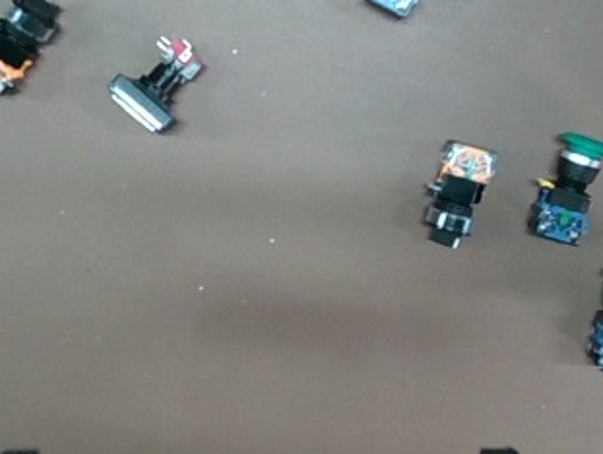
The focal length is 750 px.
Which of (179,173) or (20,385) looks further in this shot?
(20,385)

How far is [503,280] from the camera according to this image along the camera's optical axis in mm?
588

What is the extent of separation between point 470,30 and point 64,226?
1.125 ft

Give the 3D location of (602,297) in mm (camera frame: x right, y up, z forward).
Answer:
(236, -56, 589)

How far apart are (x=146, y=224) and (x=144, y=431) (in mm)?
174

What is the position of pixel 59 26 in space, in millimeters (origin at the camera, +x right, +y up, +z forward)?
(-180, 149, 553)

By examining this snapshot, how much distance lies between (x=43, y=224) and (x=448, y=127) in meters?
0.321

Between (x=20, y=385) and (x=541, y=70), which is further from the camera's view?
(x=20, y=385)

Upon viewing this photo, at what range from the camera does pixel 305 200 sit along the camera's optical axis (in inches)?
22.73

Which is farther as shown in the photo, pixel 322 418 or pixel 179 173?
pixel 322 418

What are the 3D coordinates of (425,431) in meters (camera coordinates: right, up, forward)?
(0.101, -0.166, 0.615)

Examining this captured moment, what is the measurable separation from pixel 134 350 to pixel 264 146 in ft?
0.639

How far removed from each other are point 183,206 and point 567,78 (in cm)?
30.6

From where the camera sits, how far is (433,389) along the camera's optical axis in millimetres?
607

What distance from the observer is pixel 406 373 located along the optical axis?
1.984 feet

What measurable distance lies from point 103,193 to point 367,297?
0.220 m

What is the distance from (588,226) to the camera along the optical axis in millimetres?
577

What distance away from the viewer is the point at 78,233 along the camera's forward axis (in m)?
0.586

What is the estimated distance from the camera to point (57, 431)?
62.1 centimetres

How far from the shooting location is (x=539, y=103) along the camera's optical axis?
1.834ft

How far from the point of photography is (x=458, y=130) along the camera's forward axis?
0.565m
